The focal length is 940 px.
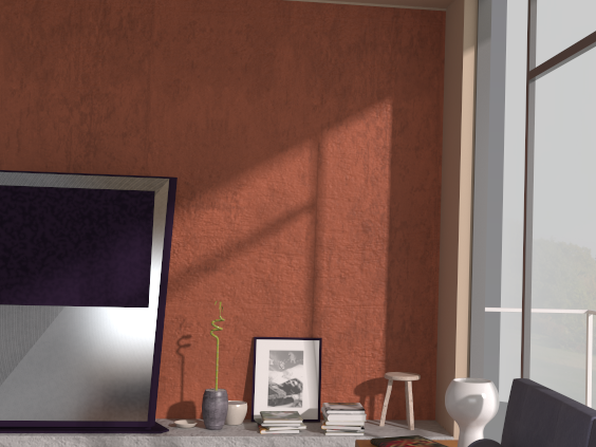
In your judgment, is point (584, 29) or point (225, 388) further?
point (584, 29)

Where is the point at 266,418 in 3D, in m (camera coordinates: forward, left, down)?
(5.94, 0.19, 1.22)

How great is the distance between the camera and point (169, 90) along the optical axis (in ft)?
21.1

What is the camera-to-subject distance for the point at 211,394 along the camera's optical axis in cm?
600

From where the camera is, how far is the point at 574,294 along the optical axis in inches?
892

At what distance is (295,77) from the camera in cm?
648

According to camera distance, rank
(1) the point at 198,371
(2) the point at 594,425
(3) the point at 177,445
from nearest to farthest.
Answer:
1. (2) the point at 594,425
2. (3) the point at 177,445
3. (1) the point at 198,371

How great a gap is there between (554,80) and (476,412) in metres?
20.7

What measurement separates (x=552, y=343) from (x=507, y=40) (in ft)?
25.8

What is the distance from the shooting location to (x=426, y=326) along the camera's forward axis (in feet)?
21.3

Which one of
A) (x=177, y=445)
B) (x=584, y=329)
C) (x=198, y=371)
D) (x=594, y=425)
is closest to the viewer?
(x=594, y=425)

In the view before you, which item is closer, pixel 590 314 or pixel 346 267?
pixel 590 314

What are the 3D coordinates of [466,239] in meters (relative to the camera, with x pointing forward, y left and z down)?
(5.93, -1.08, 0.10)

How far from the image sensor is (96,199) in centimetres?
599

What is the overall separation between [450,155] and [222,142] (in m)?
1.56

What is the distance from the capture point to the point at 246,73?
6.46 m

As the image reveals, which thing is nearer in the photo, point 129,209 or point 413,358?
point 129,209

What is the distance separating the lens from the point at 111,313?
5.94 m

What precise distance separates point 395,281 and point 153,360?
1715 mm

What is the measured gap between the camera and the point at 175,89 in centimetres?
643

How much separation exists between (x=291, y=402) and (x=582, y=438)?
3708 mm

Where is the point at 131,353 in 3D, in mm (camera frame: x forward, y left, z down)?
(5920, 1017, 797)

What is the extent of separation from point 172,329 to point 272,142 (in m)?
1.42
